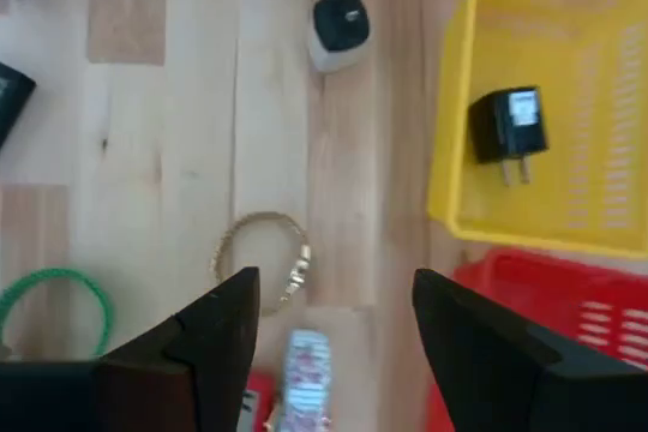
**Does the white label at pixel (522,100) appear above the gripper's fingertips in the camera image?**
yes

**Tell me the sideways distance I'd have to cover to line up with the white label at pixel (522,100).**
right by 115 millimeters

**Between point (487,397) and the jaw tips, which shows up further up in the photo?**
the jaw tips

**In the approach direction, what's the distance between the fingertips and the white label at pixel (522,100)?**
approx. 134 millimeters

